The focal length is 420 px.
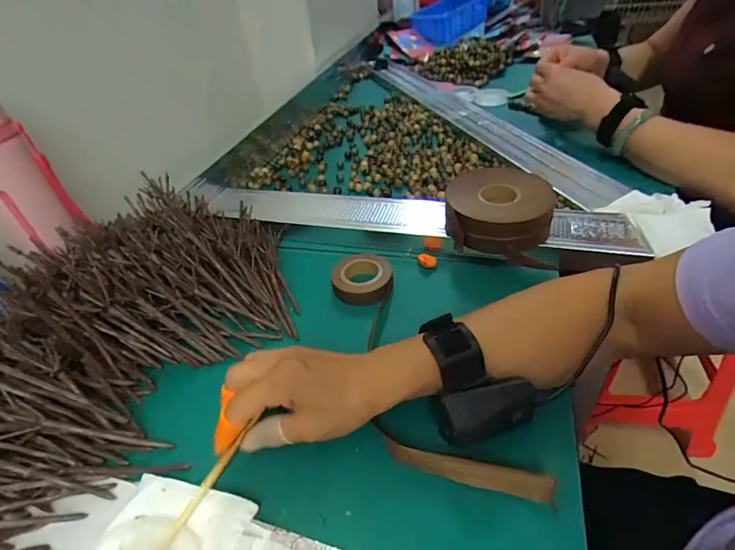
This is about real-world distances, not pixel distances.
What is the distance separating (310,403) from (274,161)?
509 millimetres

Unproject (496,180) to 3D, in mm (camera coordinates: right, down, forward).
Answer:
(142, -104, 472)

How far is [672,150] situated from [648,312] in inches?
12.79

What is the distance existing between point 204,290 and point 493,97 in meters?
0.675

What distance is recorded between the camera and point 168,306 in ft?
1.359

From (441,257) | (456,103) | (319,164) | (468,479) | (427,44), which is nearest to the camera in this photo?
(468,479)

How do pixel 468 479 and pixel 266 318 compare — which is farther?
pixel 266 318

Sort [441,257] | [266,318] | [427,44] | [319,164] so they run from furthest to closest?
[427,44]
[319,164]
[441,257]
[266,318]

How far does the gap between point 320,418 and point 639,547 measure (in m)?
0.651

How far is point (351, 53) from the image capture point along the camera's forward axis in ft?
3.440

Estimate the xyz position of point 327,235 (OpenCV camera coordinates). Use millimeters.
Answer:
(-48, -48, 517)

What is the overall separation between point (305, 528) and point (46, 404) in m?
0.227

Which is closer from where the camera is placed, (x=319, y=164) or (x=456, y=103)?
(x=319, y=164)

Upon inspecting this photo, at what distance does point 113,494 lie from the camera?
31.2 cm

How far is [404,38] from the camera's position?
106.3cm

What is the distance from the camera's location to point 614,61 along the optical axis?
2.406 ft

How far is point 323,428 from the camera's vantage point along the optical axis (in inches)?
11.73

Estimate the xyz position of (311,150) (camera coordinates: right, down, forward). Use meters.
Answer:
(-0.095, -0.213, 0.726)

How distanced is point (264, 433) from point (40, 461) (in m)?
0.173

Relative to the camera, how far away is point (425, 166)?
633 mm

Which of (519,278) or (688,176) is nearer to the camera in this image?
(519,278)

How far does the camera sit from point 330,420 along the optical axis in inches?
11.70

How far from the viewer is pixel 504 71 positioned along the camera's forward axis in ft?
3.025
